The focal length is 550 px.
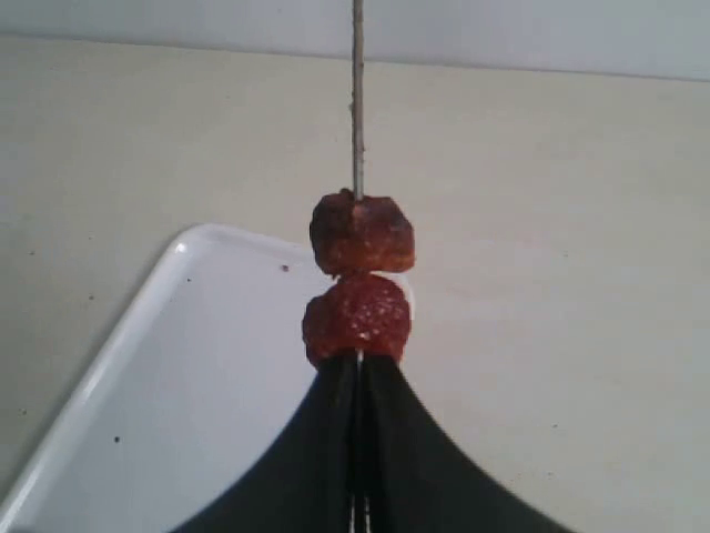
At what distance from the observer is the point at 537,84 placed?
42.2 centimetres

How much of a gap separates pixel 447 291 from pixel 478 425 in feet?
0.275

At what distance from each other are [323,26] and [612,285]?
316 millimetres

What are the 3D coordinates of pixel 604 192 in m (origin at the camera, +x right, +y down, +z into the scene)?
(0.162, -0.034, 0.356)

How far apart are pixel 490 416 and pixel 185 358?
0.197 metres

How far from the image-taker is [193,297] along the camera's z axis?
1.272 feet

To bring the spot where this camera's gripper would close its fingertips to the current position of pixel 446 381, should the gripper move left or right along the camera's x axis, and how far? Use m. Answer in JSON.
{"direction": "right", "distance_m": 0.052}

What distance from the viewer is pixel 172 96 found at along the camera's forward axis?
1.728 ft

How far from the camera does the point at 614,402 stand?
0.286 metres

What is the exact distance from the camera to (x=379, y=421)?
0.089 metres

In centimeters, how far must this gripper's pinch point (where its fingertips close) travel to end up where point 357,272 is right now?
2.8

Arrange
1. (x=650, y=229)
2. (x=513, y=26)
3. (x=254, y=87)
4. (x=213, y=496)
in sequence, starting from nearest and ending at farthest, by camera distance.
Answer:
(x=213, y=496) → (x=650, y=229) → (x=513, y=26) → (x=254, y=87)

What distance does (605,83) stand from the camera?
0.406 meters

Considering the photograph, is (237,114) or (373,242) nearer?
(373,242)

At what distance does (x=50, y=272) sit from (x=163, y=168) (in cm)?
12.2

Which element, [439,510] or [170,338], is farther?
[170,338]

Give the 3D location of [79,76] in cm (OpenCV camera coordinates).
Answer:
(-28.9, -17.9, 58.4)

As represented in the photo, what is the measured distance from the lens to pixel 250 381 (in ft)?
1.119

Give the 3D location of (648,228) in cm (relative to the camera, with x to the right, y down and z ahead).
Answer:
(17.9, -1.1, 33.5)

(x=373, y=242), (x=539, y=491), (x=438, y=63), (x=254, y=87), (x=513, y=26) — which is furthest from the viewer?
(x=254, y=87)

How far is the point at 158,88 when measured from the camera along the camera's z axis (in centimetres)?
53.9

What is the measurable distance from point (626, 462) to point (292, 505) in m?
0.259

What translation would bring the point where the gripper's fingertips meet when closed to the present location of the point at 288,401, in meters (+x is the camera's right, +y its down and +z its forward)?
(-0.040, 0.059, 0.207)

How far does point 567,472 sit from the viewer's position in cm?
27.4

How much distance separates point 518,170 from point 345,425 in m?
0.326

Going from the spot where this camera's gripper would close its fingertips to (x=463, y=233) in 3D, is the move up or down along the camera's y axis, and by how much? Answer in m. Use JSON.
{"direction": "up", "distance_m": 0.042}

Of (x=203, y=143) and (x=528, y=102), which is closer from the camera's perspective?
(x=528, y=102)
